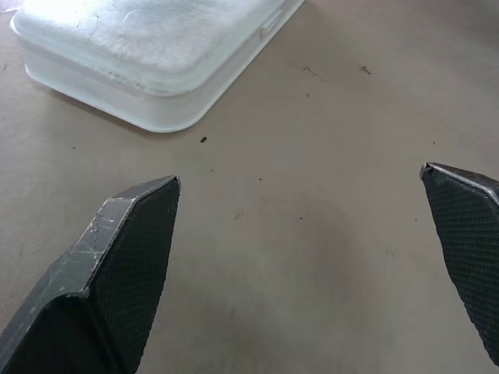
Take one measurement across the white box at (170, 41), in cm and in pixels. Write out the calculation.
Actual span ≈ 12.1 cm
Endpoints: (19, 41), (267, 41)
Apparent span = 267 - 19 = 248 px
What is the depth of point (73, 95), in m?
0.152
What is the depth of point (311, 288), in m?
0.124
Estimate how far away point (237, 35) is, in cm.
15.8
